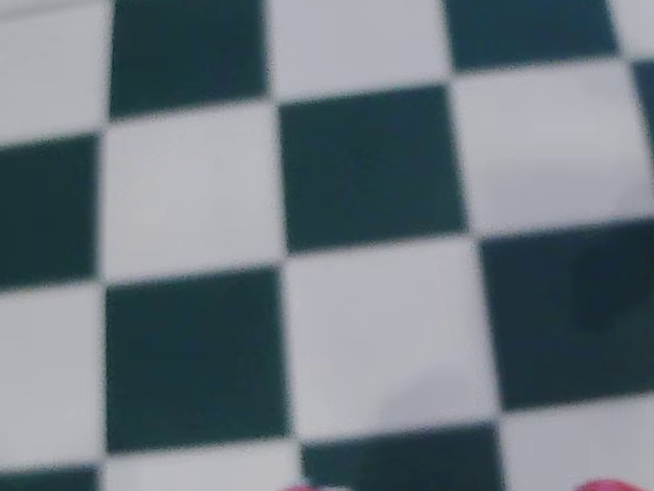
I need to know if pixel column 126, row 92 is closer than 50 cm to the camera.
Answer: Yep.
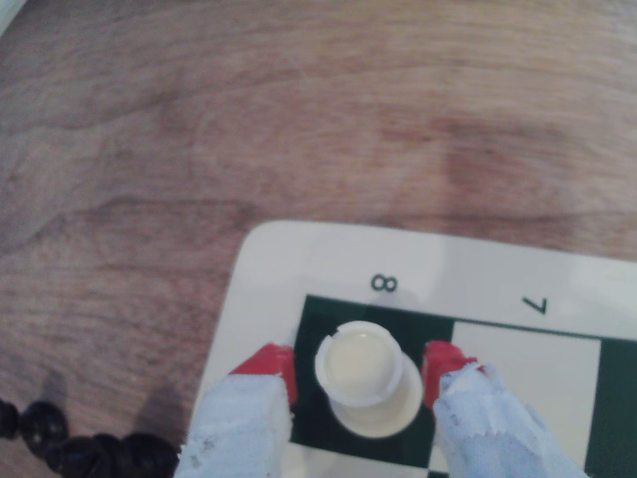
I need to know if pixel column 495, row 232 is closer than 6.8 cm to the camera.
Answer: Nope.
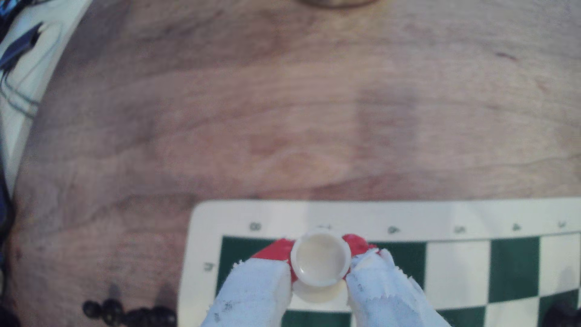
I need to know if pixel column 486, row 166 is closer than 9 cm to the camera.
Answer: Nope.
